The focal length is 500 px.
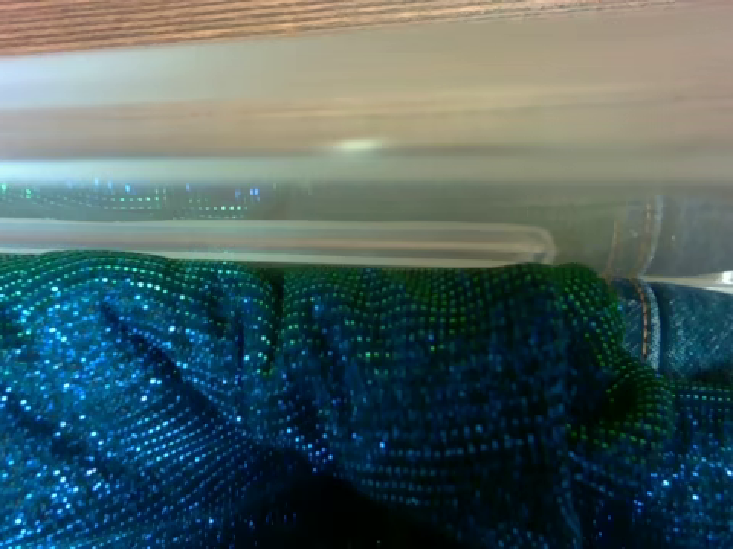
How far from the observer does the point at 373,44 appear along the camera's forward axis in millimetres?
165

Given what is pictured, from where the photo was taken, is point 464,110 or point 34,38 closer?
point 464,110

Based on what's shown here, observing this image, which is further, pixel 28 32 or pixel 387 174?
pixel 28 32

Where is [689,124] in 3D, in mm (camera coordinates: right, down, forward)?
(97, -45, 145)

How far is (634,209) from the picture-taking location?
15.0cm

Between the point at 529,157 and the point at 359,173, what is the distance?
5.6 cm

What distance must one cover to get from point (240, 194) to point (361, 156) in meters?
0.046

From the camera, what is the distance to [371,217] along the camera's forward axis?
169mm

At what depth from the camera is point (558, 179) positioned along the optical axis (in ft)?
0.507

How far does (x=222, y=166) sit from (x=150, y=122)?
3.4cm

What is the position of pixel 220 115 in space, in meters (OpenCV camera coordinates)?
(-0.052, -0.058, 0.179)

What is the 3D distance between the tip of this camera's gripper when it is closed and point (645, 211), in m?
0.113

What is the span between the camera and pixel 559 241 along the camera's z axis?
156mm

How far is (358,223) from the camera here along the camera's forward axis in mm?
170

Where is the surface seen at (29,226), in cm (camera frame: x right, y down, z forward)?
(-13.4, -1.9, 19.9)

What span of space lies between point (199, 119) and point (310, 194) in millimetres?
51

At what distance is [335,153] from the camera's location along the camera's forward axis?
170 millimetres

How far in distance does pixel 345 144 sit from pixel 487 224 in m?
0.055

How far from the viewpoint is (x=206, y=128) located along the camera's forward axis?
0.180 m

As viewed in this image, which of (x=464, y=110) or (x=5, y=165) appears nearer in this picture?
(x=464, y=110)

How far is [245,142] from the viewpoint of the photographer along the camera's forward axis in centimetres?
17.7

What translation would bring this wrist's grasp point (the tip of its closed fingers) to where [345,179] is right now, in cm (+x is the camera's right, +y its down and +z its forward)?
(-0.9, -6.7, 7.5)

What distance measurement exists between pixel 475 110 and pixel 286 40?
0.232ft

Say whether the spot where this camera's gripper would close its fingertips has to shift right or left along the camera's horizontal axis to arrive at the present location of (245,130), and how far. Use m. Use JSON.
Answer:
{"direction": "left", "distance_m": 0.045}
